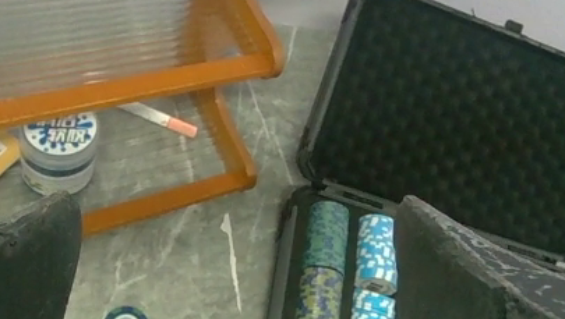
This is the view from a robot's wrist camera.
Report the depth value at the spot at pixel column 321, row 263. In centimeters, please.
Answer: About 53.7 cm.
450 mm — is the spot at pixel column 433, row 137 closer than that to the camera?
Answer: Nope.
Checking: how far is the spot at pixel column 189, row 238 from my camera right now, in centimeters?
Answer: About 57.9 cm.
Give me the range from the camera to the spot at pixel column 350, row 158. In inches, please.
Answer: About 24.4 in.
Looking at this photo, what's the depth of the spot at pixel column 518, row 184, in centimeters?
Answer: About 65.6 cm.
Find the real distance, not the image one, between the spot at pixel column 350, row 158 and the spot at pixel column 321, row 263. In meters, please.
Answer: About 0.130 m.
